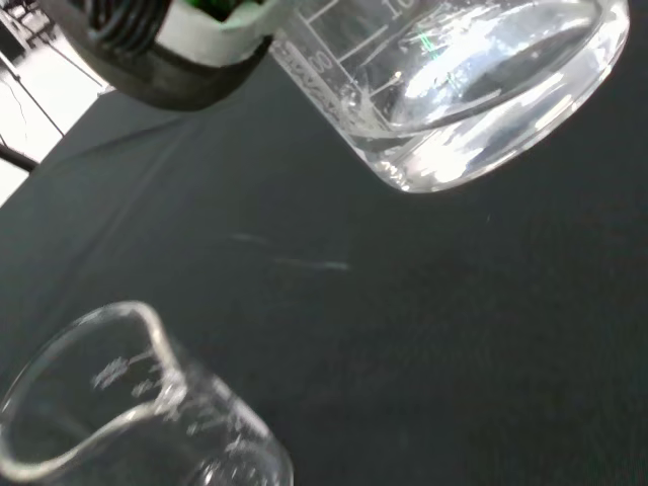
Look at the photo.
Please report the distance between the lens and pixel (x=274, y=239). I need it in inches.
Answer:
16.0
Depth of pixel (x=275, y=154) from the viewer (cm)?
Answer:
49.2
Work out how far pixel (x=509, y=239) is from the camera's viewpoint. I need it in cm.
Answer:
30.9
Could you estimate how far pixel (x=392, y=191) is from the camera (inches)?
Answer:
15.1
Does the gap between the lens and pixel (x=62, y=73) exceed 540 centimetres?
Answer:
No.
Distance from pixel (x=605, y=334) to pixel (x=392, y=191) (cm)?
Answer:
16.7
